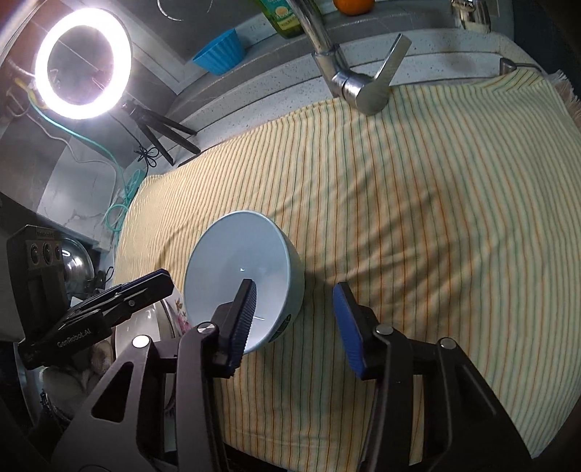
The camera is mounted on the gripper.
- I want to know how far point [226, 120] is from the camera. (Unit: m) Leave out the unit.
= 0.440
- point [299, 119] or point [396, 233] nearer to camera
= point [396, 233]
- Between point [245, 331] and point [396, 233], what's the distance? (Unit: m) Leave out the unit.
= 0.135
- From this vantage point, how far off is point [421, 146]? (Unit: m) Leave out the unit.
= 0.175
- I'd like to know how much farther point [466, 332] is than point [245, 331] from where the camera is. (Unit: m) Leave out the unit.
= 0.023
